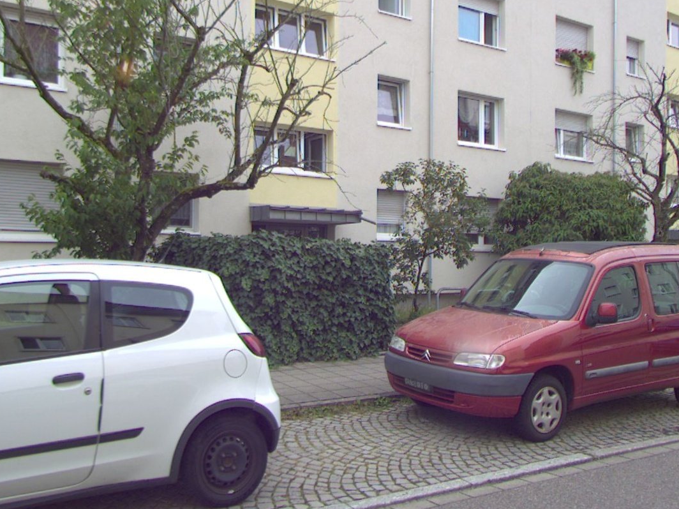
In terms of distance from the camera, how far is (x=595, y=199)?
1564cm

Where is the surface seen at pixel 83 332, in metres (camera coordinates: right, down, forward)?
(-1.52, 0.45, 3.64)

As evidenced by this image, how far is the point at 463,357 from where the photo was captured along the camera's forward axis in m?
5.66

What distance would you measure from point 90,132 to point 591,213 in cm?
1121

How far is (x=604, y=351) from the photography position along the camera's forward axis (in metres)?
6.17

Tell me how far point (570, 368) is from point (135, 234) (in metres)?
6.58

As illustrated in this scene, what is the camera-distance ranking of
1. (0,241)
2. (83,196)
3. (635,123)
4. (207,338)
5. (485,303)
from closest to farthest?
(207,338), (485,303), (83,196), (0,241), (635,123)

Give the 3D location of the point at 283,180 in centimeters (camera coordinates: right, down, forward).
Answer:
(-129, -164, 1430)

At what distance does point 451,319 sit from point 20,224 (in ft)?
29.3

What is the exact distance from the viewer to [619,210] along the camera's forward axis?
612 inches

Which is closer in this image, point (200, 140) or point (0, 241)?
point (0, 241)

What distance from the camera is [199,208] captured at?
13198mm

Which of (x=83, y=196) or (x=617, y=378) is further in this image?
(x=83, y=196)

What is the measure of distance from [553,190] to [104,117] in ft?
35.3

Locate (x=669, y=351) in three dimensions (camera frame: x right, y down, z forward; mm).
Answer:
(3451, 977, 6835)

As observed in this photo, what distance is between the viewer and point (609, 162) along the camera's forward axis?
20843mm

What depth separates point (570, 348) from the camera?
589 cm

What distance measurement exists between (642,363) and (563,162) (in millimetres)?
14105

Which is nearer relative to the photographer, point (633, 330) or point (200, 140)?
point (633, 330)

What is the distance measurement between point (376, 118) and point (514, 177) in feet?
12.8

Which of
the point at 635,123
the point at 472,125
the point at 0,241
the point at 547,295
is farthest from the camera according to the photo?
the point at 635,123

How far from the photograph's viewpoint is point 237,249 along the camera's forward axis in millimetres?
8279

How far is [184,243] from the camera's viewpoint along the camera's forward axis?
367 inches
